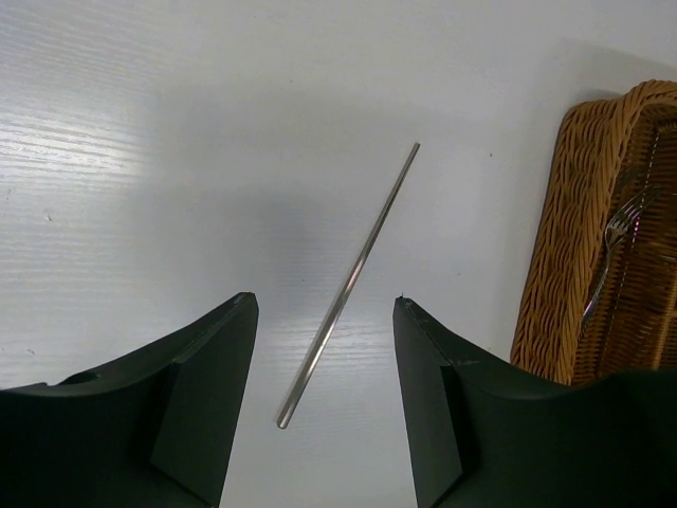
**In this picture, how far from the camera is the stick at x=349, y=284? No need to be exact.**
30 cm

**Camera-wise, point x=185, y=490 or the fork at x=614, y=237, which is closer?**
point x=185, y=490

**Estimate how far from the lens point x=275, y=432 is. No need to be exact.**
31 cm

